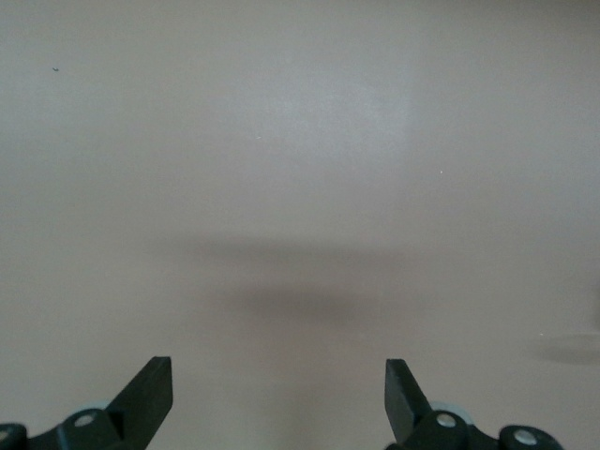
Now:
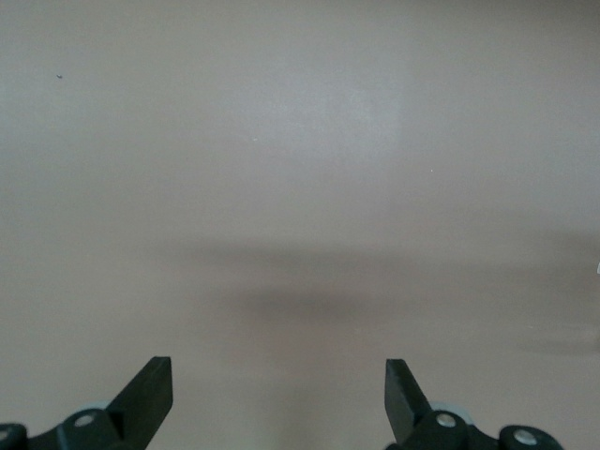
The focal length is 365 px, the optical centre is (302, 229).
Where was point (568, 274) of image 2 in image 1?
[581, 280]
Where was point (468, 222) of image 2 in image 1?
[478, 226]
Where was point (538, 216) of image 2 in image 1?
[551, 220]
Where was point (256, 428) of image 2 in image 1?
[256, 436]
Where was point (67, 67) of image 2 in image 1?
[64, 60]
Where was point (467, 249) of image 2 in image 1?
[476, 254]
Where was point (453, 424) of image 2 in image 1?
on the gripper
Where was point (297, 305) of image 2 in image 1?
[300, 309]
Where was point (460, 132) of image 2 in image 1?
[472, 132]
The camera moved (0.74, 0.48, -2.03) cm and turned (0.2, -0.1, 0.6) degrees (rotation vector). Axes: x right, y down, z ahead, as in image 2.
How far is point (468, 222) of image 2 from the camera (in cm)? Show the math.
Match in image 1: (478, 226)
Lens distortion: small
With the camera's turn undone = (478, 226) rotated by (-0.2, 0.1, -0.6) degrees = (479, 225)
Shift in x = 479 − 468 = 11 px
Pixels from centre = 479 − 302 = 177 px
Depth = (focal length × move right − pixels from centre × move ahead) ÷ shift = (365 × 0.74 − 177 × (-2.03)) ÷ 11 = (270.1 − (-359.31)) ÷ 11 = 629.41 ÷ 11 = 57.2 cm
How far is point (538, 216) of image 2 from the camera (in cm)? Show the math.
Match in image 1: (551, 220)
Lens distortion: small
With the camera's turn undone = (551, 220) rotated by (-0.2, 0.1, -0.6) degrees = (552, 219)
Shift in x = 552 − 538 = 14 px
Pixels from centre = 552 − 302 = 250 px
Depth = (focal length × move right − pixels from centre × move ahead) ÷ shift = (365 × 0.74 − 250 × (-2.03)) ÷ 14 = (270.1 − (-507.5)) ÷ 14 = 777.6 ÷ 14 = 55.5 cm
